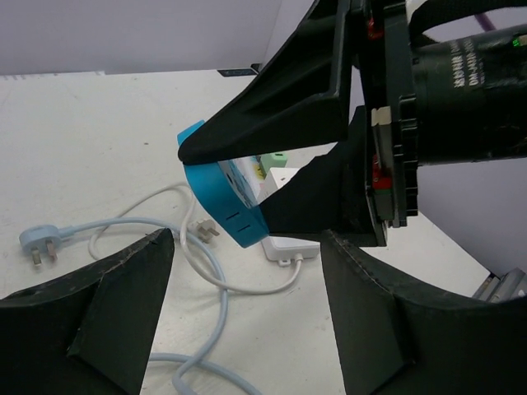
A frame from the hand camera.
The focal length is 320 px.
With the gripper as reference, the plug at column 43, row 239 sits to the left.
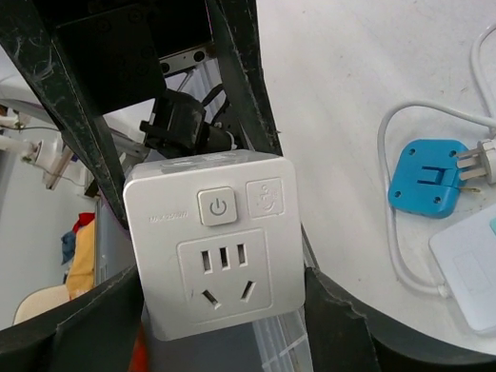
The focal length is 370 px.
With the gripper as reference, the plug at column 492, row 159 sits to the right.
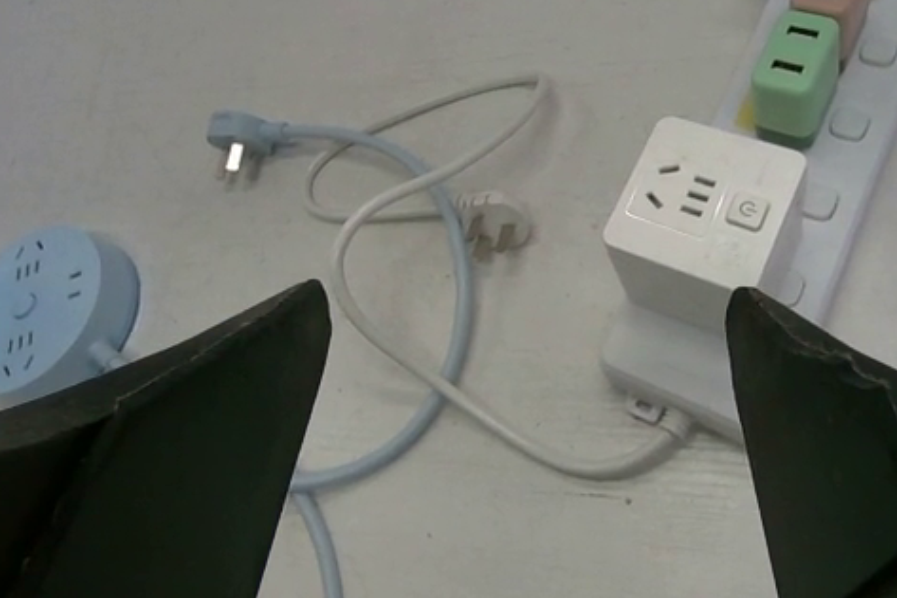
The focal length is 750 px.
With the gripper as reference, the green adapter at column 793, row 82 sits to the right.
